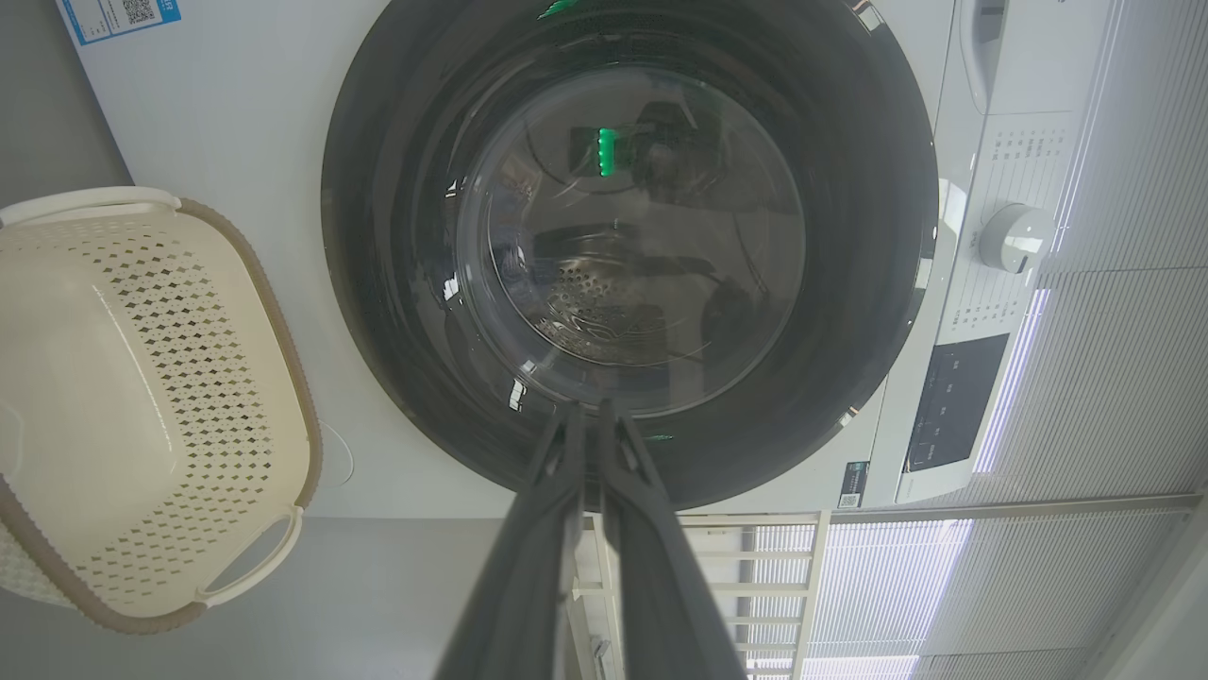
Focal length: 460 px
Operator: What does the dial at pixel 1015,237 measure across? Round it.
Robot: 6cm
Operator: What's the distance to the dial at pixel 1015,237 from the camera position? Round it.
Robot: 40cm
